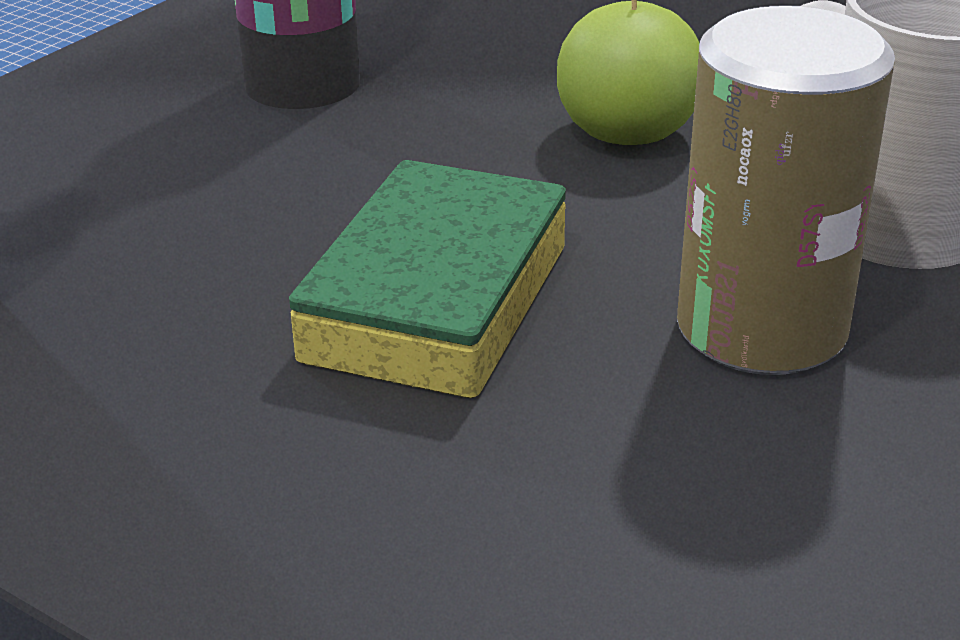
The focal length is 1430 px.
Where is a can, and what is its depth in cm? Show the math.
Position in the image: (780, 185)
Opposite edges: (689, 175), (870, 205)
Size in the image = √((870 - 689)² + (205 - 175)²) = 183 px
Actual size ≈ 6.4 cm
Depth = focal length × actual size / size in the image = 1430 × 6.4 / 183 = 50.0 cm
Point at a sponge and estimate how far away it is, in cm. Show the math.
Position in the image: (430, 278)
Opposite edges: (325, 252), (535, 295)
Size in the image = √((535 - 325)² + (295 - 252)²) = 214 px
Actual size ≈ 8.5 cm
Depth = focal length × actual size / size in the image = 1430 × 8.5 / 214 = 56.8 cm
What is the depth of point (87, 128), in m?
0.71
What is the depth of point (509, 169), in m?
0.67
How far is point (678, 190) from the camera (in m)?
0.65
